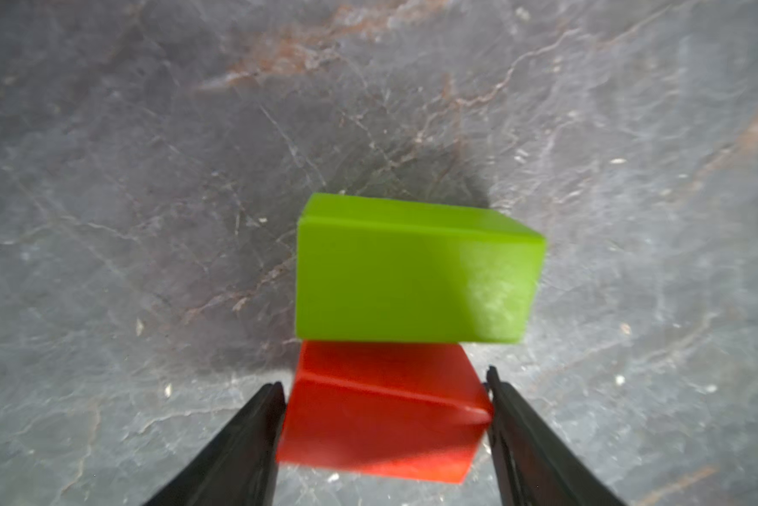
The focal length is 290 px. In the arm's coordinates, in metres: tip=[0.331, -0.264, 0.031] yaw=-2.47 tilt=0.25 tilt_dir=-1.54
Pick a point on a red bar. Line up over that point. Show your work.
Red bar: at (379, 419)
Going straight down, the gripper lands at: (380, 403)
Error right in the image ≈ -0.003 m
Error up in the image ≈ 0.011 m (measured parallel to the ground, though from here the point appears below the landing spot)
Image right, in the arm's axes = (cos(yaw), sin(yaw)) = (cos(-2.47), sin(-2.47)) = (-0.783, -0.622)
Image up, in the arm's axes = (-sin(yaw), cos(yaw)) = (0.622, -0.783)
Move = error right × image right + error up × image up = -0.003 × (-0.783, -0.622) + 0.011 × (0.622, -0.783) = (0.009, -0.007) m
New position = tip + move = (0.331, -0.264) + (0.009, -0.007) = (0.340, -0.271) m
Distance to move = √(0.009² + (-0.007)²) = 0.011 m
Already lined up (within 0.02 m)? 0.011 < 0.02, so yes
